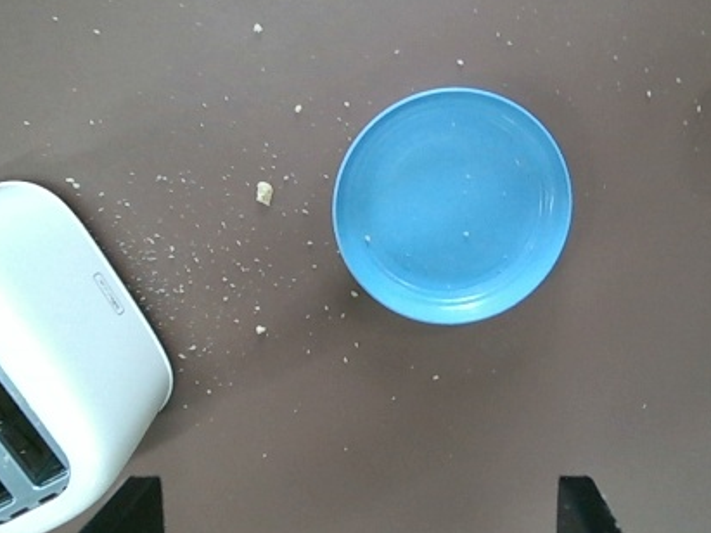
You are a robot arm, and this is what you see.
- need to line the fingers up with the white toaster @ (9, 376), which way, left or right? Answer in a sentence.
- The lateral correction needed for the white toaster @ (9, 376) is to the left.
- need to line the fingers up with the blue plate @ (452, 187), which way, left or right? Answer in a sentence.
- The lateral correction needed for the blue plate @ (452, 187) is to the right.
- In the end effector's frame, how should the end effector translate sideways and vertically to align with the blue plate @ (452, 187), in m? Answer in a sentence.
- To line the gripper up with the blue plate @ (452, 187) in its own frame, it should move 0.05 m right and 0.07 m up.
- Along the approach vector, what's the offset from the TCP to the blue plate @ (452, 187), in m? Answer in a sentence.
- To be level with the blue plate @ (452, 187), the gripper must still advance 0.41 m.
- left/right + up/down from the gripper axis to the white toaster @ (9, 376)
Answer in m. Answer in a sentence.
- Aligning the claw with the white toaster @ (9, 376) in gripper coordinates takes 0.24 m left and 0.05 m down.
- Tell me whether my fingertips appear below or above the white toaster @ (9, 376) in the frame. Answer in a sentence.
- In the frame, the fingertips are below the white toaster @ (9, 376).
